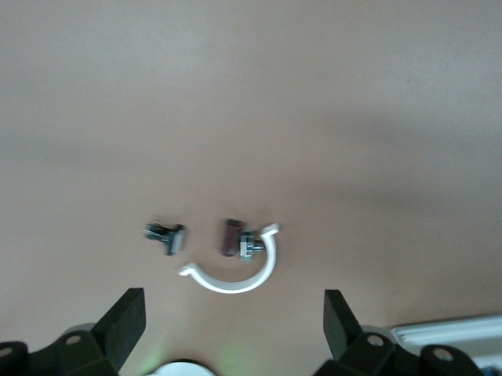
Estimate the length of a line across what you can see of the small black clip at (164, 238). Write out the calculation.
Physical size ≈ 6.8 cm
Endpoints: (146, 237), (184, 241)
Size in pixels = √((184 − 146)² + (241 − 237)²) = 38 px
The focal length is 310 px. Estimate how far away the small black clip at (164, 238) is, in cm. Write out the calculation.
Depth = focal length × physical size / size in pixels = 310 × 6.8 / 38 = 55.5 cm
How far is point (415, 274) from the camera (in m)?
0.557
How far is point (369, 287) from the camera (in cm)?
57.1
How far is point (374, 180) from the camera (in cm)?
50.1
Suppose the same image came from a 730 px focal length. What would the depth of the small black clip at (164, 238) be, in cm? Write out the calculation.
Depth = focal length × physical size / size in pixels = 730 × 6.8 / 38 = 130.6 cm
